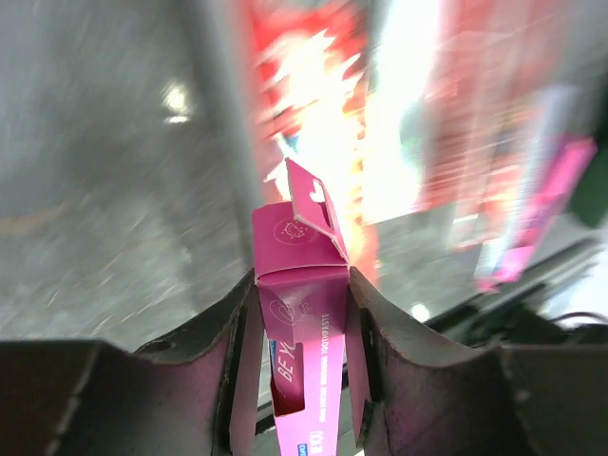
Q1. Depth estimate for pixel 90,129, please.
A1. 6.5 inches

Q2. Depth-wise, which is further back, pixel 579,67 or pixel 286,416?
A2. pixel 579,67

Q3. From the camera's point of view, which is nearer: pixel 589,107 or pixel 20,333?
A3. pixel 20,333

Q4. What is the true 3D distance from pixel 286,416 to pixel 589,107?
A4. 17.0 inches

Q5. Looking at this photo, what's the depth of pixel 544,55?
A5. 11.7 inches

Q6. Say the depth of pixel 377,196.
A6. 9.1 inches

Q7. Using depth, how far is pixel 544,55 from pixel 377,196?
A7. 8.0 inches

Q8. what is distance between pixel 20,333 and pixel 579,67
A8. 18.4 inches

